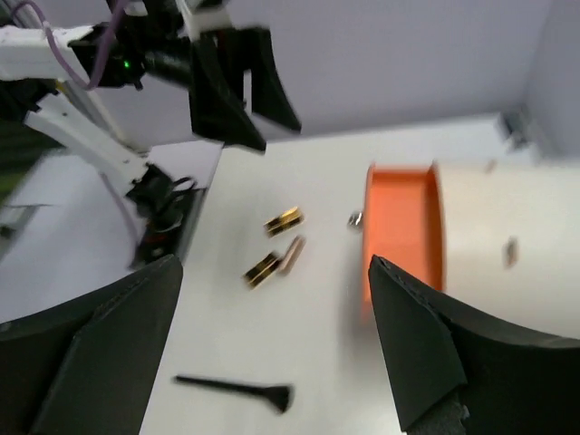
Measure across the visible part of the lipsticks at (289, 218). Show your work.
Physical size: about 7.8 cm
Endpoints: (266, 230), (302, 212)
Size in the image = sqrt((302 - 266)^2 + (230 - 212)^2) = 40 px
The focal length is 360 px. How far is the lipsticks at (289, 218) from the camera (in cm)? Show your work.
Depth = focal length * physical size / size in the image = 360 * 7.8 / 40 = 70.2 cm
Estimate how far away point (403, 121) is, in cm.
88.4
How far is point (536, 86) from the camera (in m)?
0.749
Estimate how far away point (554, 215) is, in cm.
31.3
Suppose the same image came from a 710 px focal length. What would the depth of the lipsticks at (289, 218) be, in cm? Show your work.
Depth = focal length * physical size / size in the image = 710 * 7.8 / 40 = 138.4 cm
